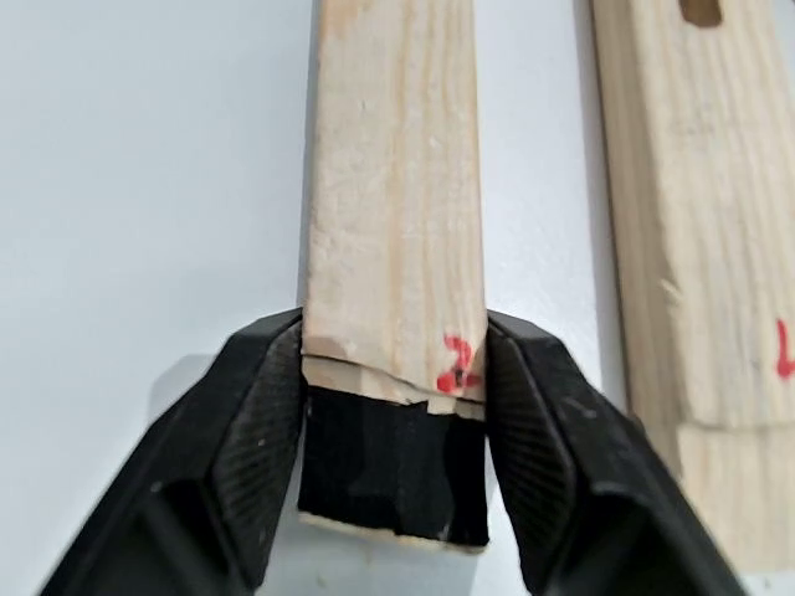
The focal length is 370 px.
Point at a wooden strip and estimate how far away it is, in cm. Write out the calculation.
Pixel: (395, 307)
Edges: (312, 206), (478, 206)
Apparent size = 478 - 312 = 166 px
Actual size ≈ 4.0 cm
Depth = focal length × actual size / apparent size = 370 × 4.0 / 166 = 8.9 cm
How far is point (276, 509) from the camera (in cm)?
7.4
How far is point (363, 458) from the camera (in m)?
0.08
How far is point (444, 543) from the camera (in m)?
0.08
